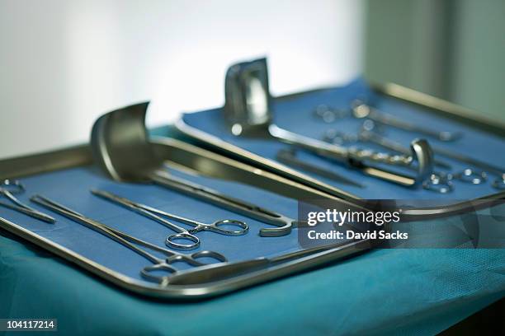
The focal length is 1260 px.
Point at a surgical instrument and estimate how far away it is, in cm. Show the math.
Location: (261, 126)
Edge pixels: (225, 91), (423, 179)
Size in pixels = sqrt((423 - 225)^2 + (179 - 91)^2) = 217 px
True size: about 22.0 cm
Distance from the camera = focal length * true size / size in pixels = 1260 * 22.0 / 217 = 127.7 cm
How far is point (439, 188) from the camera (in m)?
1.136
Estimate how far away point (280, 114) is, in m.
1.347
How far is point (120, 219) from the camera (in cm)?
107.4
